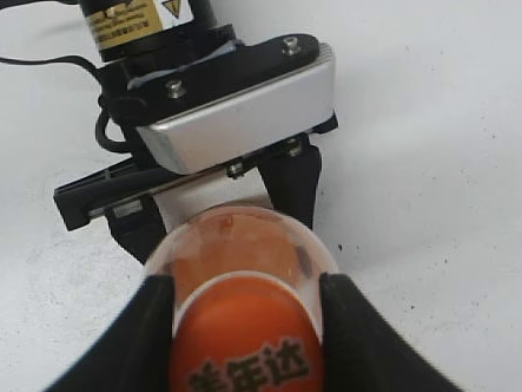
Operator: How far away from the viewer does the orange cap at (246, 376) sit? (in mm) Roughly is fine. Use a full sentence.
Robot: The z-distance from the camera to the orange cap at (246, 376) is 98 millimetres.
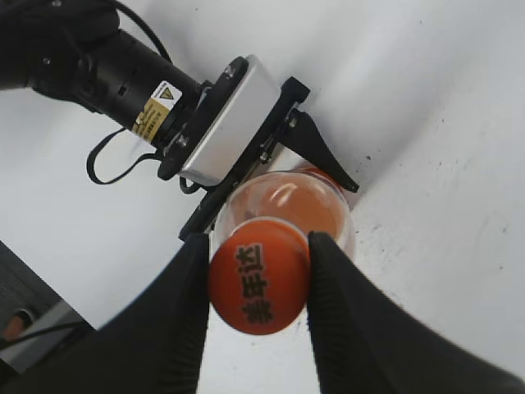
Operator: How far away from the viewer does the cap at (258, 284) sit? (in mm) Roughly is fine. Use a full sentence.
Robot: The z-distance from the camera to the cap at (258, 284) is 109 millimetres.
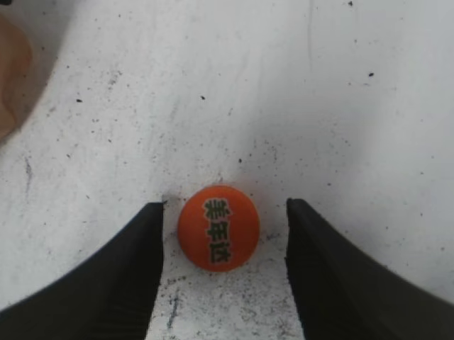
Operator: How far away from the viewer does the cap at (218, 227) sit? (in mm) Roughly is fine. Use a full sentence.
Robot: The z-distance from the camera to the cap at (218, 227) is 118 millimetres.
